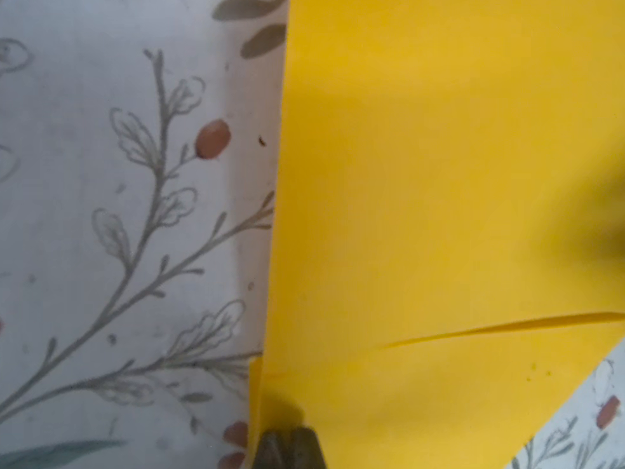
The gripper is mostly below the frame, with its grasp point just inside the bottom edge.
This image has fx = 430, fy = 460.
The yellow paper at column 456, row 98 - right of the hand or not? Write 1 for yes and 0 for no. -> 1
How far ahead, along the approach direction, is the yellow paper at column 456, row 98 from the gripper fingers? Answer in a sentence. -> In the gripper's forward direction, the gap from the tips to the yellow paper at column 456, row 98 measures 0.029 m.
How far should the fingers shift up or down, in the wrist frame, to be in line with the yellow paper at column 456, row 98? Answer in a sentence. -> In the gripper's frame, the yellow paper at column 456, row 98 sits relative to its pointing line, up or down, at 0.067 m up.
